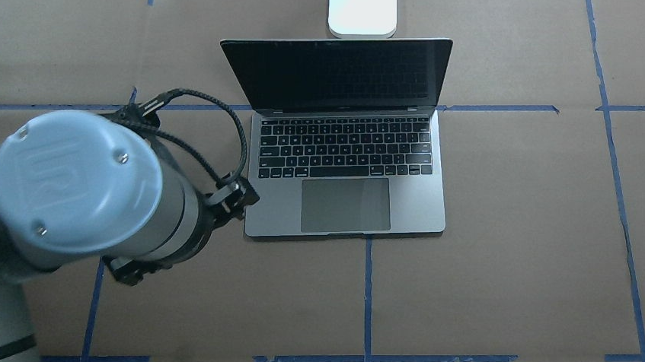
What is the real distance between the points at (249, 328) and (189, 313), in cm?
9.1
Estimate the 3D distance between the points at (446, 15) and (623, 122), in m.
0.36
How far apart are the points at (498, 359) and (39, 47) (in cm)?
92.6
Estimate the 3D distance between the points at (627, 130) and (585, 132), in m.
0.07
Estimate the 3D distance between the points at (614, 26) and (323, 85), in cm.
53.5
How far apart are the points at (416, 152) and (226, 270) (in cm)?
34.5
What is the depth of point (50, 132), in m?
0.28
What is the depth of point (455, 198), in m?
0.84
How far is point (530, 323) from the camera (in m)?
0.78
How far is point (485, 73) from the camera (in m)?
0.93
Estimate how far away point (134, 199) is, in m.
0.30
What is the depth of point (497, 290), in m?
0.79
